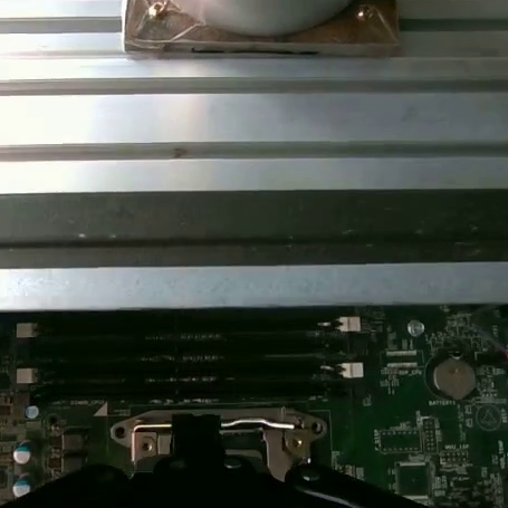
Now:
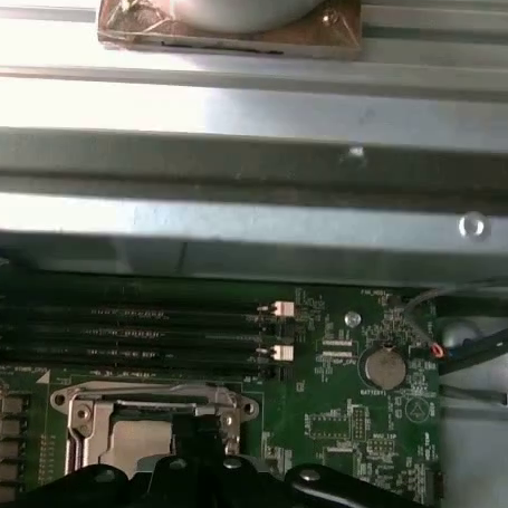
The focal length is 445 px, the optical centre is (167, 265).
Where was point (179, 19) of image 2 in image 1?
[209, 24]
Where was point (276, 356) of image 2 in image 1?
[345, 374]
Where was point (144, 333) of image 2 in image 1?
[202, 357]
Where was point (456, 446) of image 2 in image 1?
out of view
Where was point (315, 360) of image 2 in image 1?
[380, 372]
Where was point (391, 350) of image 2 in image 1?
[459, 358]
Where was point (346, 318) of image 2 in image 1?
[409, 327]
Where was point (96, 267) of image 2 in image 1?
hidden
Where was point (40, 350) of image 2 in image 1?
[96, 381]
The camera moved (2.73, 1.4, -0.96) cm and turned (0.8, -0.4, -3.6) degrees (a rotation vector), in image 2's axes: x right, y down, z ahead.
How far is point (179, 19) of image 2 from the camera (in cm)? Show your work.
Same point in image 1: (209, 24)
Lens distortion: small
Without the rotation = (209, 24) rotated by (-0.8, 0.4, 3.6) degrees = (227, 35)
Parallax in x = 227 - 179 = 48 px
Pixels from centre = 227 - 167 = 60 px
Depth = (focal length · move right - pixels from centre · move ahead) / parallax = (445 · 2.73 - 60 · (-0.96)) / 48 = (1214.85 - (-57.6)) / 48 = 1272.45 / 48 = 26.5 cm
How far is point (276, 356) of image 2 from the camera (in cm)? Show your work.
Same point in image 1: (345, 374)
Lens distortion: small
Without the rotation = (345, 374) rotated by (-0.8, 0.4, 3.6) degrees = (342, 392)
Parallax in x = 342 - 276 = 66 px
Pixels from centre = 342 - 167 = 175 px
Depth = (focal length · move right - pixels from centre · move ahead) / parallax = (445 · 2.73 - 175 · (-0.96)) / 66 = (1214.85 - (-168)) / 66 = 1382.85 / 66 = 21.0 cm
